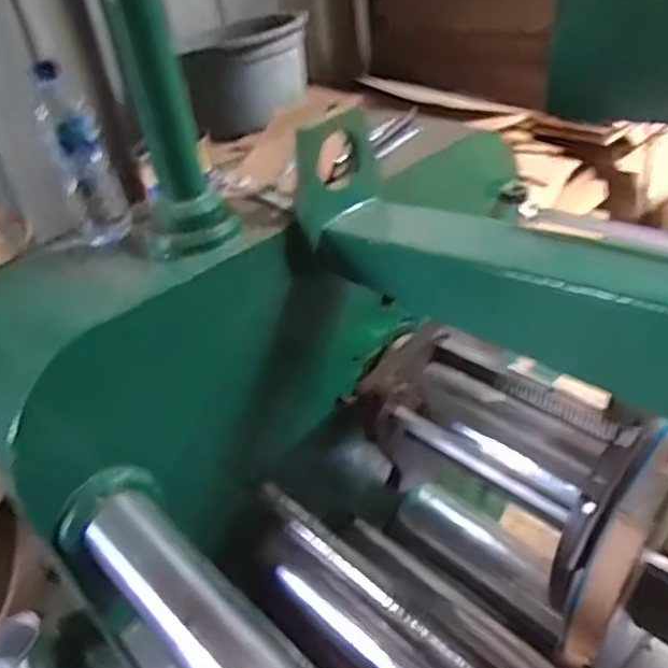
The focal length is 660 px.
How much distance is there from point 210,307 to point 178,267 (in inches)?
2.46

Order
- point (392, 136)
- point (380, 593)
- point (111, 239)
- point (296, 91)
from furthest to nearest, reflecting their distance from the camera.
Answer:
point (296, 91) → point (392, 136) → point (111, 239) → point (380, 593)

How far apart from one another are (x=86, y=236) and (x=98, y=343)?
0.801 feet

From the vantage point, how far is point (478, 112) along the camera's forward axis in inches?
99.97

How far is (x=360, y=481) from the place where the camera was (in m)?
1.189

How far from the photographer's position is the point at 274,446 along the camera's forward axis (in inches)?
41.56

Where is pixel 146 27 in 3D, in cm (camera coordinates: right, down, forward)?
(-20.2, -32.9, 73.4)

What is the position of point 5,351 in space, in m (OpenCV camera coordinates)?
(-0.484, 0.026, 0.976)

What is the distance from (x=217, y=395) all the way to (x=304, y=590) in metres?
0.353

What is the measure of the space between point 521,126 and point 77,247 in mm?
1949

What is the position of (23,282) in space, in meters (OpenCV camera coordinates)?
(-0.433, -0.071, 0.927)

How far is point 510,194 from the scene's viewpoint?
1196 millimetres

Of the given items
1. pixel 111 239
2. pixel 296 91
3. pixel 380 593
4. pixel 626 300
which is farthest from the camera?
pixel 296 91

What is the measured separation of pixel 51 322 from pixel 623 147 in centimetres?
235.7

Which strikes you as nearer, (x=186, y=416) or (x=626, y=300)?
(x=626, y=300)

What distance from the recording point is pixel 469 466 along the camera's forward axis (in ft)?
2.772

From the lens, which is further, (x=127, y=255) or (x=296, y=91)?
(x=296, y=91)

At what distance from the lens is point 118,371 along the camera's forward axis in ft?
2.523

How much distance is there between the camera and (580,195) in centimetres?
275.8

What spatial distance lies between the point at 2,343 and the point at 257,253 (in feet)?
1.365

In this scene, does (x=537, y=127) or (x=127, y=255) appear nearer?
(x=127, y=255)

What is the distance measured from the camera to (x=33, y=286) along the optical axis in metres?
0.941

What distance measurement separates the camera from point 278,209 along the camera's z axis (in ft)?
2.971
